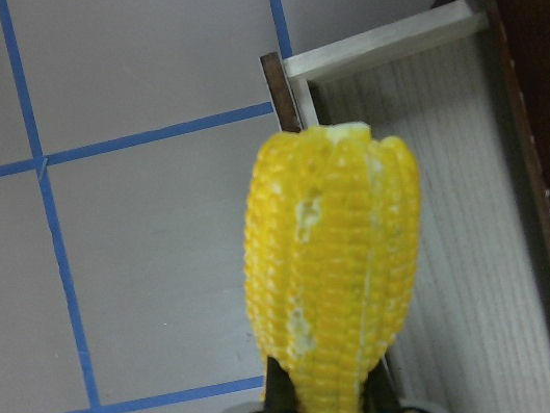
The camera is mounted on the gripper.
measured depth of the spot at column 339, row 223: 0.117 metres.
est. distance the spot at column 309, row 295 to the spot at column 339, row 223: 0.021 metres.
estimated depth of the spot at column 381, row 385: 0.125 metres.
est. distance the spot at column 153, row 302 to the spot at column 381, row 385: 0.345 metres.
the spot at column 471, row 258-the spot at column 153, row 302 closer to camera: The spot at column 471, row 258.
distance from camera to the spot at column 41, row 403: 0.450 metres.
